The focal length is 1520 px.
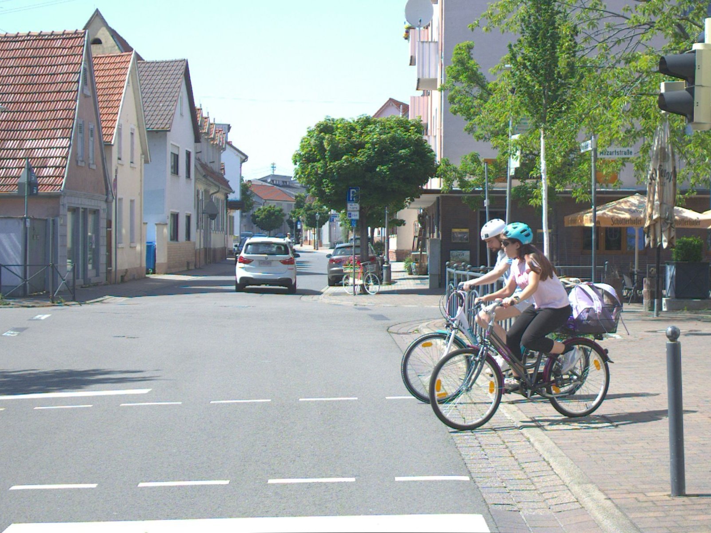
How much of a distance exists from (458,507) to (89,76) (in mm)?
37943

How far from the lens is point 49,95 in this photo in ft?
146

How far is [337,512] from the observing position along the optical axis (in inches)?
322

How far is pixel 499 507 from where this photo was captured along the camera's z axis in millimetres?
8232

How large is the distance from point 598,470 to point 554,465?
0.36 metres

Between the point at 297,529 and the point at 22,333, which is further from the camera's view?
the point at 22,333

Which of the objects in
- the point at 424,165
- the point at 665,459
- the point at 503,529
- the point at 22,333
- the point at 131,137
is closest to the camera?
the point at 503,529

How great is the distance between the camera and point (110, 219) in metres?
48.1

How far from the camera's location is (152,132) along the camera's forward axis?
5486 centimetres

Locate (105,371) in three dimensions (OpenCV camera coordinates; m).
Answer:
(-2.89, 1.20, 17.58)

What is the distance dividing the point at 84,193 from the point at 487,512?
36566mm

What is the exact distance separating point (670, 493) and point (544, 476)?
1076mm

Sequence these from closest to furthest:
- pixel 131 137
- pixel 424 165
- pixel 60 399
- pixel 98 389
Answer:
pixel 60 399 → pixel 98 389 → pixel 424 165 → pixel 131 137

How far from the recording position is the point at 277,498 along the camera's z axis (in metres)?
8.59

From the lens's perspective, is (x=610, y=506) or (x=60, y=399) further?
(x=60, y=399)

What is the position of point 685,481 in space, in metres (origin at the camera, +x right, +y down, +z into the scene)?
(1.90, 1.23, 8.76)

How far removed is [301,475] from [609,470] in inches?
73.7

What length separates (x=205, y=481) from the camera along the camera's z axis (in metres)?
9.11

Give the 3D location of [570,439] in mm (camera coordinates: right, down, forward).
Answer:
(1486, 1187, 10491)

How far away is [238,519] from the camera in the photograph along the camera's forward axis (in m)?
8.03

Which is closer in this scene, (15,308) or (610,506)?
(610,506)

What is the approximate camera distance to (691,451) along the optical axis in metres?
9.77

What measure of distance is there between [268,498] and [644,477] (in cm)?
220
